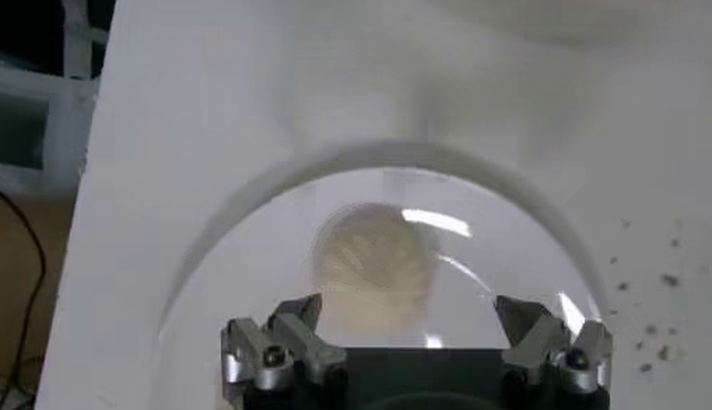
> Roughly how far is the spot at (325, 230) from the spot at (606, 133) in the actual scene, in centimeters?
About 23.3cm, straight-line.
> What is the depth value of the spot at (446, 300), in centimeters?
I'd estimate 33.3cm.
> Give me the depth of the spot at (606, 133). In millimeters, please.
The depth is 352mm.
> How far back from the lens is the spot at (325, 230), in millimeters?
Roughly 326mm from the viewpoint.
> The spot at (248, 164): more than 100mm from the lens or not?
Yes
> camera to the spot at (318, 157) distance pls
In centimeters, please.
The camera is 34.2cm from the spot at (318, 157).
